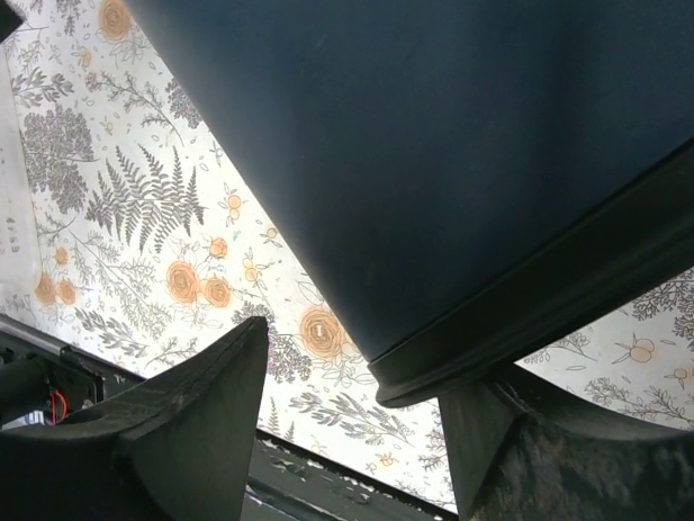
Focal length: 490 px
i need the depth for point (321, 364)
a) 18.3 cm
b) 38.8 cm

b)

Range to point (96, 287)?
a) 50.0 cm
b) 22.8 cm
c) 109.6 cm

a)

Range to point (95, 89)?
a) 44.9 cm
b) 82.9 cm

a)

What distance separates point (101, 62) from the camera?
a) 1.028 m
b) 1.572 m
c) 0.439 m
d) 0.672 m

c)

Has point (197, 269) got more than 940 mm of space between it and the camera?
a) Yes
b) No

b)

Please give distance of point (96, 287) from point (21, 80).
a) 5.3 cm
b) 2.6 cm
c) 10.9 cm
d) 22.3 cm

d)

